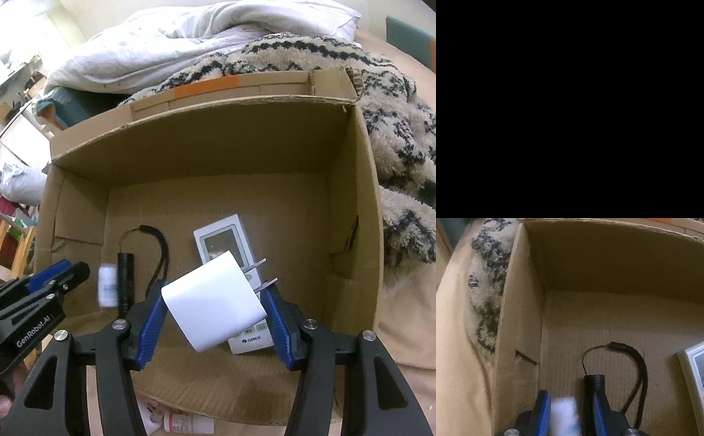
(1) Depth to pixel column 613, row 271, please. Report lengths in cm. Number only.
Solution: 17.0
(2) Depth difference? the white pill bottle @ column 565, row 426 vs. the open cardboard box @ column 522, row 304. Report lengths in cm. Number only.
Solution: 4.5
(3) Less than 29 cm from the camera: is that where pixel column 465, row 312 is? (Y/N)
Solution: Y
